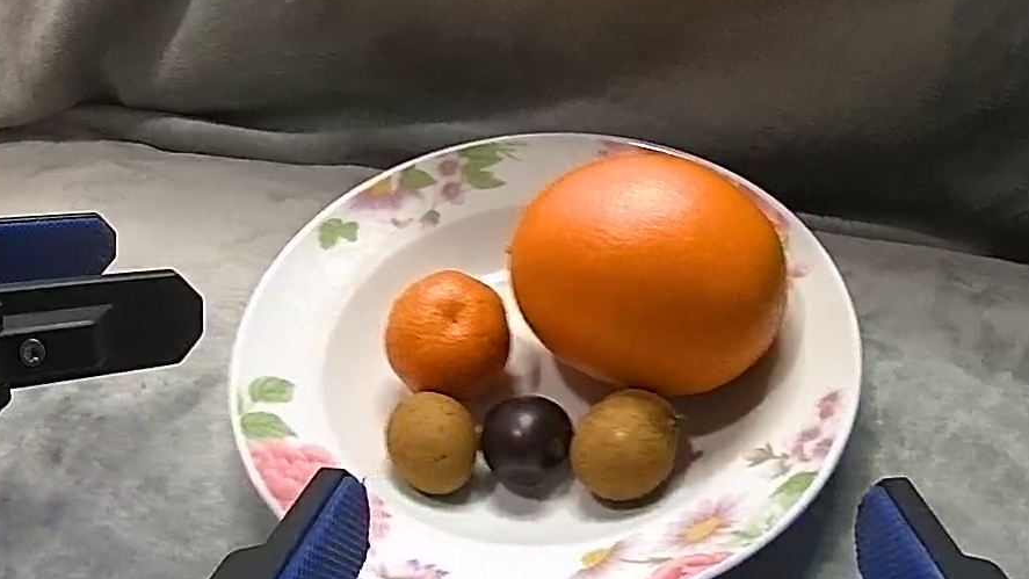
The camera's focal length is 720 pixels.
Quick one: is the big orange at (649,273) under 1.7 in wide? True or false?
False.

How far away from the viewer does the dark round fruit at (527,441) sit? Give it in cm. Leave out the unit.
17.9

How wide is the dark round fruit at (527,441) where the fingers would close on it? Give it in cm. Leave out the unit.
2.3

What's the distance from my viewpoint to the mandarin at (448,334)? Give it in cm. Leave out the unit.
19.1

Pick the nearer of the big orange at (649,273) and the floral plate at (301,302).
big orange

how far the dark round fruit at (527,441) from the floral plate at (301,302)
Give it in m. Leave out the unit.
0.089

